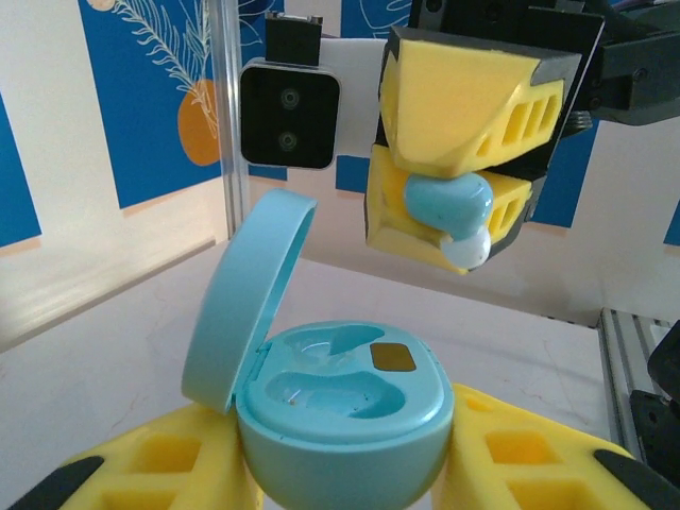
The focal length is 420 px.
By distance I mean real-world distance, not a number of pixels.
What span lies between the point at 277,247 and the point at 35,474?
1.511ft

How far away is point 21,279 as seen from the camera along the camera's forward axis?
561 mm

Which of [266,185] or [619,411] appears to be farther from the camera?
[266,185]

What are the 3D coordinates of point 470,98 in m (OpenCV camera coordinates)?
(0.030, -0.036, 0.096)

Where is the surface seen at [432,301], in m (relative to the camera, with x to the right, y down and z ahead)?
(0.151, 0.080, 0.686)

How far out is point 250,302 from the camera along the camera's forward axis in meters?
0.068

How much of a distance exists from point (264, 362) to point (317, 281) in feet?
2.145

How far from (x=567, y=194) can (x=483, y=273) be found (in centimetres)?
19.1

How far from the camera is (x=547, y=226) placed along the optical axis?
67.3 centimetres

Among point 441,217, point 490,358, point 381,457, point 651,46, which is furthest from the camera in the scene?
point 490,358

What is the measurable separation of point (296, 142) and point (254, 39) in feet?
2.341

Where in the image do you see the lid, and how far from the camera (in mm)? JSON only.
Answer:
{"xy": [245, 299], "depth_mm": 68}

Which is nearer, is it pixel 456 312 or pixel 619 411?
pixel 619 411

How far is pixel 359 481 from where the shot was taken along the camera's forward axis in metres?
0.064

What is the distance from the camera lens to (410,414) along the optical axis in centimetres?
6.8

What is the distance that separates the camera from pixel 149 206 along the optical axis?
0.731m

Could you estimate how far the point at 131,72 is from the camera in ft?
2.120

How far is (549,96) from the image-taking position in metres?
0.112

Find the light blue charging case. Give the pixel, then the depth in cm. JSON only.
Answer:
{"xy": [345, 419], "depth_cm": 6.7}
